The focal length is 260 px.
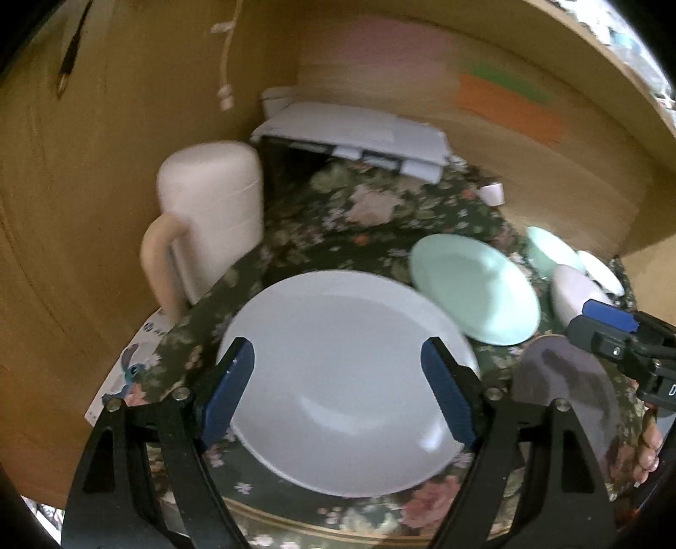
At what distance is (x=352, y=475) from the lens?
12.0 cm

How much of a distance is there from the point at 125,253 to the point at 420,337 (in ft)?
0.809

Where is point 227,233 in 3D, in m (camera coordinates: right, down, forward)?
(-0.076, -0.027, 0.170)

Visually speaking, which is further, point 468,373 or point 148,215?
point 148,215

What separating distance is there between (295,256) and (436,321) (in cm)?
16.2

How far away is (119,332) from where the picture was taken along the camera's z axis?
0.150 metres

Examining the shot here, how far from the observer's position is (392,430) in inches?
6.10

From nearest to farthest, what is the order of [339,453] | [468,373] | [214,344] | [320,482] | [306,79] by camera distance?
[468,373], [320,482], [339,453], [214,344], [306,79]

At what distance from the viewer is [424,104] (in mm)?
317

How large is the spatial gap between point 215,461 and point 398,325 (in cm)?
18.3

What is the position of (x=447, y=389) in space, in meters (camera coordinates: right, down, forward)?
(0.038, 0.041, 0.079)

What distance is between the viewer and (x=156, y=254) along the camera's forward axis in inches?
4.98

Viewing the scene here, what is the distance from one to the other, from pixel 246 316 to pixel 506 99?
0.452 m

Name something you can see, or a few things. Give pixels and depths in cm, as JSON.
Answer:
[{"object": "white plate", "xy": [347, 380], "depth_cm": 18.3}, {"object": "cream jug", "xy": [211, 211], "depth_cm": 15.3}]

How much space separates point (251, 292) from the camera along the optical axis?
7.89 inches

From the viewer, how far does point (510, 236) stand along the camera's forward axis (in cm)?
34.9

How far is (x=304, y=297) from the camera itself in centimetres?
22.3

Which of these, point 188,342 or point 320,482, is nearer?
point 320,482
